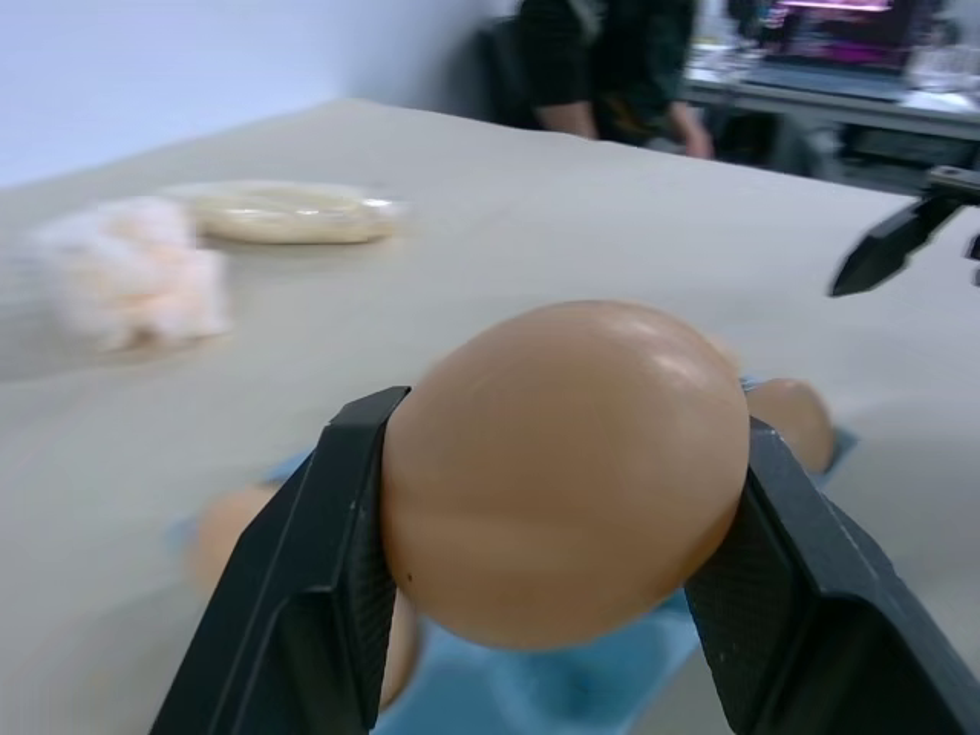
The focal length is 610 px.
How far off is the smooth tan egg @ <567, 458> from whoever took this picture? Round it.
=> 0.07 metres
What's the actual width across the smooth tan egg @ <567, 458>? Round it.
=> 0.04 metres
